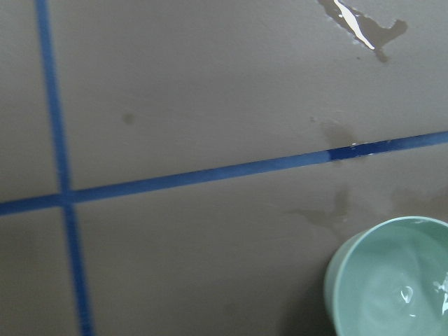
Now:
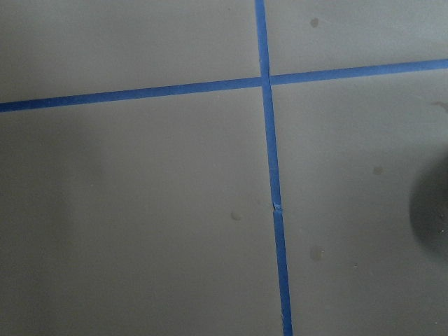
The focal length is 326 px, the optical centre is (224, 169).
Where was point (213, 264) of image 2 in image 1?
out of view
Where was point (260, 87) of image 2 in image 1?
[59, 208]
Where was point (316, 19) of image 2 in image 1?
[131, 115]
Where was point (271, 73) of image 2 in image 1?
[74, 188]
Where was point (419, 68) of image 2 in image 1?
[267, 169]
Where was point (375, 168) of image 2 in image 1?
[223, 307]
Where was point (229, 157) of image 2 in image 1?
[13, 311]
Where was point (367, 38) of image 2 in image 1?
[199, 136]
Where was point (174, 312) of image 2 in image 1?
out of view
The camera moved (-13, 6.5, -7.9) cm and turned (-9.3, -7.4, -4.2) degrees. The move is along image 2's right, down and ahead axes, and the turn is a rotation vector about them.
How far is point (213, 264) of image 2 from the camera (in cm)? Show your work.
Same point in image 1: out of view, so can't triangulate
Estimated depth ≈ 34.4 cm
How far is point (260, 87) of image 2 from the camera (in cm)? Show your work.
Same point in image 1: (59, 208)
Lens distortion: small
With the camera's turn undone = (59, 208) rotated by (9.3, 7.4, 4.2) degrees = (109, 144)
Disparity in x = 109 - 260 = -151 px
Pixels from centre = 109 - 224 = -115 px
Depth = (focal length × move right - pixels from centre × move ahead) / disparity = (326 × (-13) - (-115) × (-7.9)) / (-151) = (-4238 - 908.5) / (-151) = -5146.5 / (-151) = 34.1 cm
